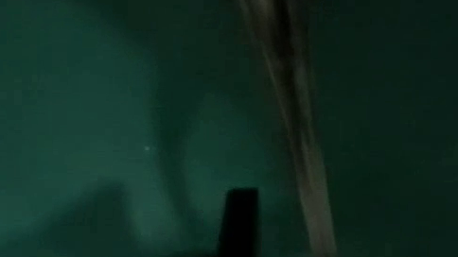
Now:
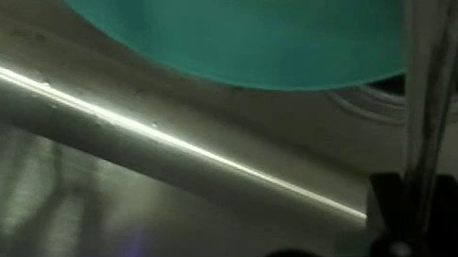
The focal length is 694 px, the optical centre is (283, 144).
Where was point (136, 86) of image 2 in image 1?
out of view
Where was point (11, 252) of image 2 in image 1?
out of view
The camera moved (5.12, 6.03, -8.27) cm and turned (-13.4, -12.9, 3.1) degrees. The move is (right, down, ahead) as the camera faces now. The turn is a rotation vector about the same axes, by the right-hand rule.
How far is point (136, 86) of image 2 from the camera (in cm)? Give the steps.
In image 1: out of view, so can't triangulate
Depth by eye ≈ 39.1 cm
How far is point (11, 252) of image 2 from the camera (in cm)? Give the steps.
In image 1: out of view, so can't triangulate
Depth by eye ≈ 61.8 cm
